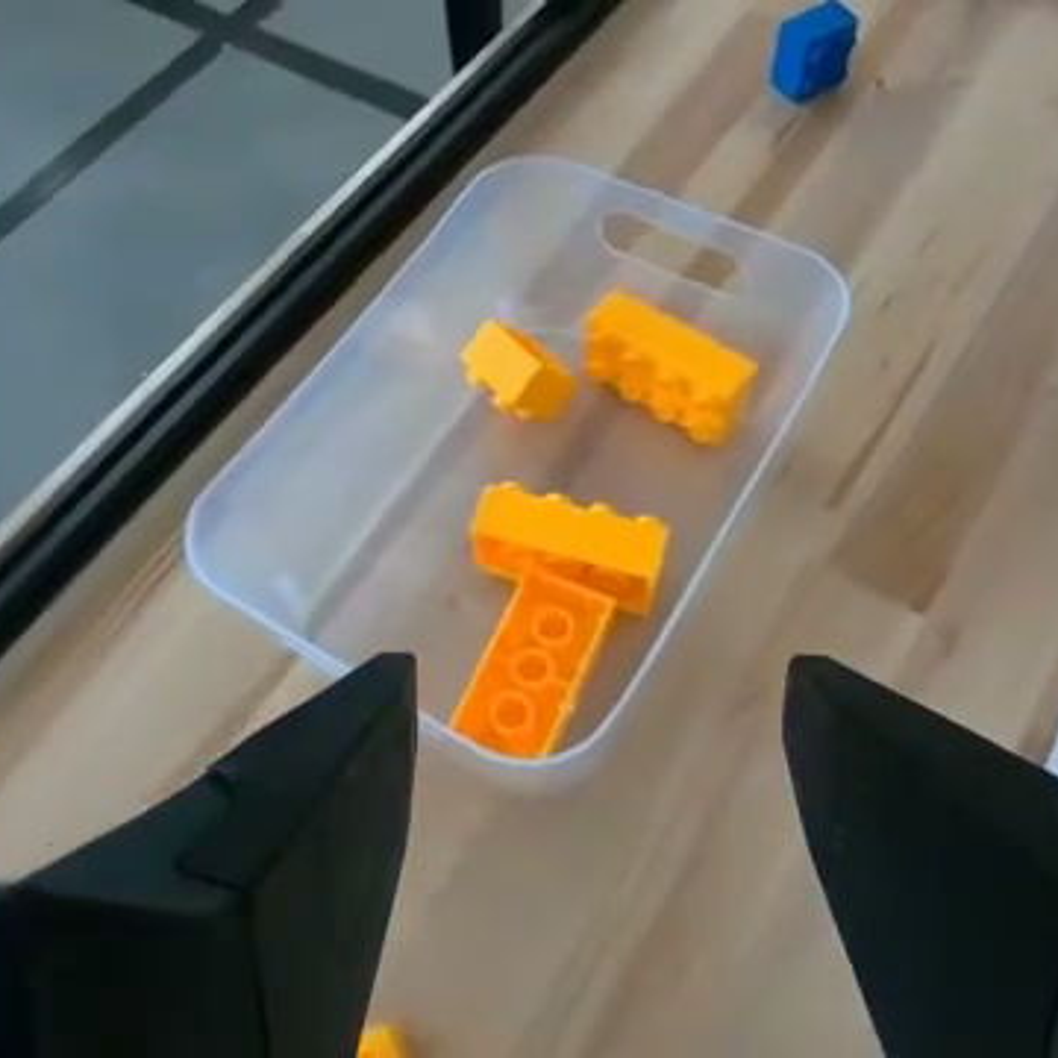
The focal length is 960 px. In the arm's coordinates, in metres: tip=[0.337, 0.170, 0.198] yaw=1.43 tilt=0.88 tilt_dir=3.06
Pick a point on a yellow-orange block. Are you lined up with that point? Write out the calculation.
Yellow-orange block: at (545, 645)
Going straight down, the gripper lands at: (621, 949)
Gap right in the picture: about -0.020 m
Gap up in the picture: about 0.091 m
Picture right, in the arm's axes = (cos(yaw), sin(yaw)) = (cos(1.43), sin(1.43)) = (0.140, 0.990)
Picture up, in the arm's axes = (-sin(yaw), cos(yaw)) = (-0.990, 0.140)
Move = gap right * picture right + gap up * picture up = -0.020 * (0.140, 0.990) + 0.091 * (-0.990, 0.140) = (-0.093, -0.007) m
New position = tip + move = (0.337, 0.170) + (-0.093, -0.007) = (0.244, 0.163) m
Length of the move = sqrt((-0.093)^2 + (-0.007)^2) = 0.093 m
Lined up (within 0.02 m)? 0.093 >= 0.02, so no
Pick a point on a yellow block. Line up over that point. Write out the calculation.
Yellow block: at (512, 368)
Going straight down, the gripper lands at: (621, 949)
Gap right in the picture: about -0.030 m
Gap up in the picture: about 0.199 m
Picture right, in the arm's axes = (cos(yaw), sin(yaw)) = (cos(1.43), sin(1.43)) = (0.140, 0.990)
Picture up, in the arm's axes = (-sin(yaw), cos(yaw)) = (-0.990, 0.140)
Move = gap right * picture right + gap up * picture up = -0.030 * (0.140, 0.990) + 0.199 * (-0.990, 0.140) = (-0.201, -0.002) m
New position = tip + move = (0.337, 0.170) + (-0.201, -0.002) = (0.136, 0.168) m
Length of the move = sqrt((-0.201)^2 + (-0.002)^2) = 0.201 m
Lined up before moving (within 0.02 m)? 0.201 >= 0.02, so no
